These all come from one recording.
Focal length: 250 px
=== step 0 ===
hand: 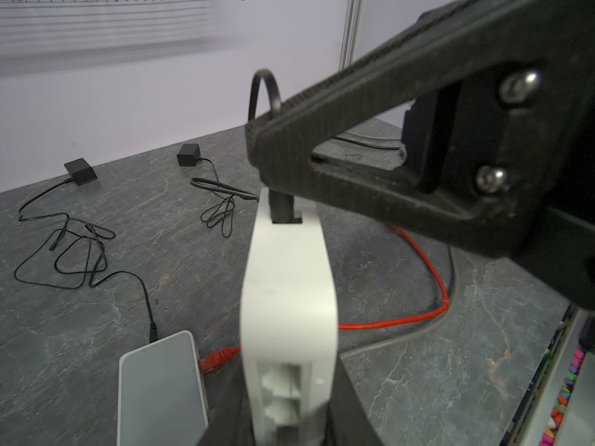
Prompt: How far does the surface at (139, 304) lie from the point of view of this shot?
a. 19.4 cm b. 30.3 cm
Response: b

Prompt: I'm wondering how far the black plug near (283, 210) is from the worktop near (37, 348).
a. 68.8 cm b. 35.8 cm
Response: b

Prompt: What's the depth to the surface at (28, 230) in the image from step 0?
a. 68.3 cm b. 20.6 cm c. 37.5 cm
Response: c

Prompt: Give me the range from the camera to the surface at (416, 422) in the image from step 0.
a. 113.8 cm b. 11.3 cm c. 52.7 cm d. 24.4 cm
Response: d

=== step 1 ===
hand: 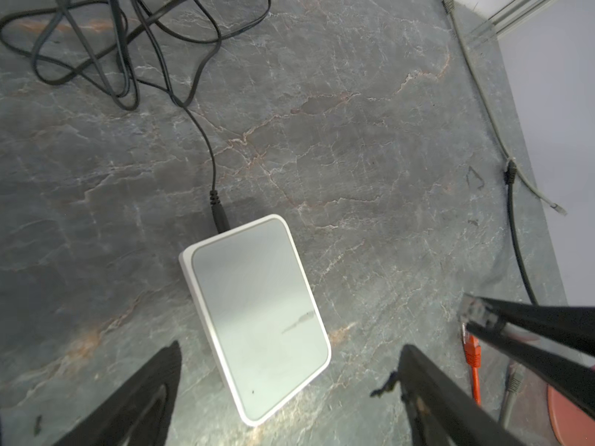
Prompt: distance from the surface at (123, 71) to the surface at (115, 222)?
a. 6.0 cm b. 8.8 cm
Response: b

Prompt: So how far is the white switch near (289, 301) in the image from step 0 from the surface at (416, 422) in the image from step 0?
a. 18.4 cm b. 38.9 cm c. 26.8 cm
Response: c

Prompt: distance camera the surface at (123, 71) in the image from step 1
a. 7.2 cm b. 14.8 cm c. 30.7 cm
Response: b

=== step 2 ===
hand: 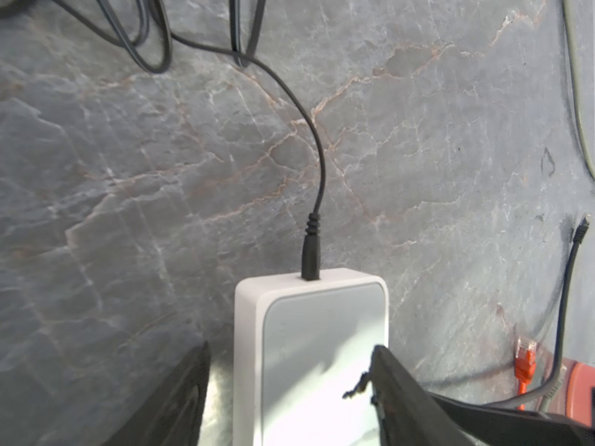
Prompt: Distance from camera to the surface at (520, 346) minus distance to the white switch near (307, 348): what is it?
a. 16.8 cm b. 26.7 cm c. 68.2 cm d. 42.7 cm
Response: a

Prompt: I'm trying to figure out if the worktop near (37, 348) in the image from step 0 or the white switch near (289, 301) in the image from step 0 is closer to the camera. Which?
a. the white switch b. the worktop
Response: a

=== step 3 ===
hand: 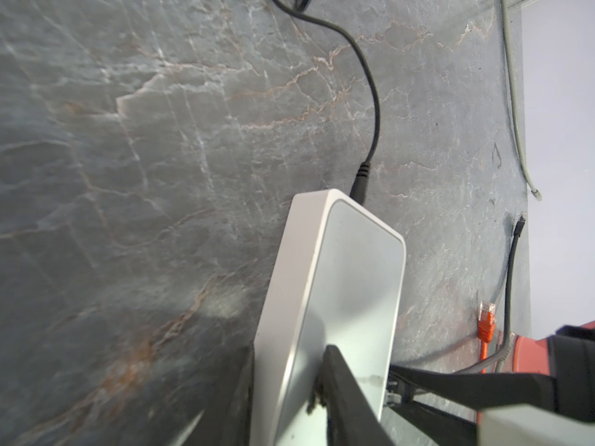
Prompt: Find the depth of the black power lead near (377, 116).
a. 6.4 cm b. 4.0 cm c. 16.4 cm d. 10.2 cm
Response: c

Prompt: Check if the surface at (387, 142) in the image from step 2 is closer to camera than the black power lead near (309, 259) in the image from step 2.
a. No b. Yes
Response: a

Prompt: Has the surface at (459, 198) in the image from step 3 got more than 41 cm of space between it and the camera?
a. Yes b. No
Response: b

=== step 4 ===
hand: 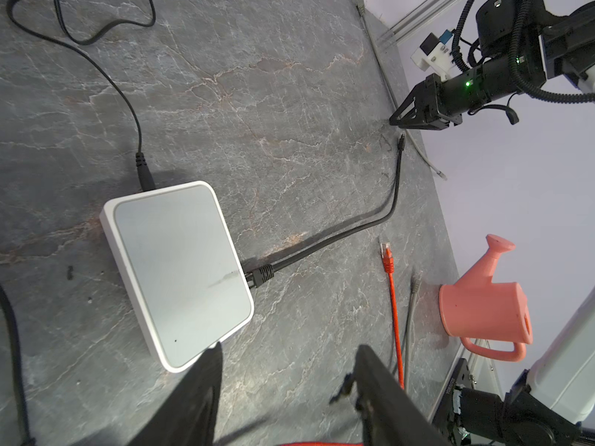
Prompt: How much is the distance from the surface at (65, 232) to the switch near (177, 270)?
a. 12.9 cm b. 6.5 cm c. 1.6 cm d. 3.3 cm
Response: b

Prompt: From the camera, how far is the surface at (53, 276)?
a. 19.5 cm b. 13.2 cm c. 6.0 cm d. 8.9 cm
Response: b

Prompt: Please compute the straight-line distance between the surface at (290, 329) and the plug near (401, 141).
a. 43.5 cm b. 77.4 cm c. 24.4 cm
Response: a

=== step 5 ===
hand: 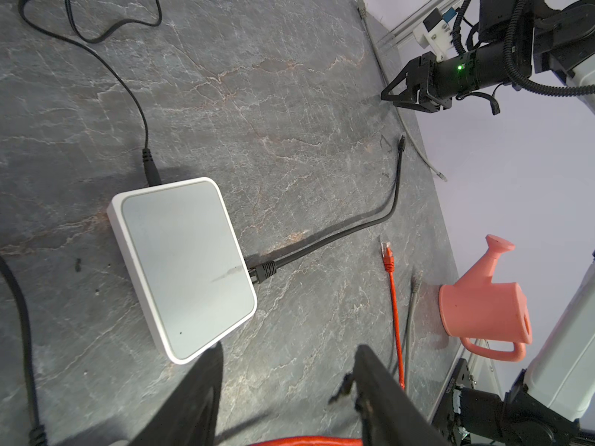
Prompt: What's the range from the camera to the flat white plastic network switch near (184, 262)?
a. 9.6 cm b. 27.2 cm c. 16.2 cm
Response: c

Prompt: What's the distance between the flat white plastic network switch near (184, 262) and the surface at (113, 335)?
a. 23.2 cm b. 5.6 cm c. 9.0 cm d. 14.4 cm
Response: b

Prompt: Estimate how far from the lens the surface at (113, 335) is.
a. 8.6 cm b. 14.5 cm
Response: b

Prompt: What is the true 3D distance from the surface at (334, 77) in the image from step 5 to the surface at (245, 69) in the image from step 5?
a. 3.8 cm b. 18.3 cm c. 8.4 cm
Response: b

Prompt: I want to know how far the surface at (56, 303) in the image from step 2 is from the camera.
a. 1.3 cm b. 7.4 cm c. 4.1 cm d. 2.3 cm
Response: b

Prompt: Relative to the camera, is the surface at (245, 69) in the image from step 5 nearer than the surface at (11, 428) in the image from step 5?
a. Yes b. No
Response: b

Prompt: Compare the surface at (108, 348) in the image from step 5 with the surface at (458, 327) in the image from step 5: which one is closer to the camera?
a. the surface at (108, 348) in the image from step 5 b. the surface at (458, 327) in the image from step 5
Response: a

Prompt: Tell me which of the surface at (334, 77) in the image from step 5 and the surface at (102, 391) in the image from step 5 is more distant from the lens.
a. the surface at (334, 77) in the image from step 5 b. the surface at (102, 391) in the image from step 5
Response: a

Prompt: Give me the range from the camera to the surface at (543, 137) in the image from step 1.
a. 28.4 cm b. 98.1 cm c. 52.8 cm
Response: c

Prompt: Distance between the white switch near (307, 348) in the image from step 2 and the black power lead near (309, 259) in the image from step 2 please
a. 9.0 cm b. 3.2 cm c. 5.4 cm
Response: b

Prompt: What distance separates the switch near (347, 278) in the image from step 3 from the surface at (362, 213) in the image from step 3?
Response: 2.8 cm

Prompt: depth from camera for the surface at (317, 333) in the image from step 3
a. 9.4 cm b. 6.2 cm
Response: a

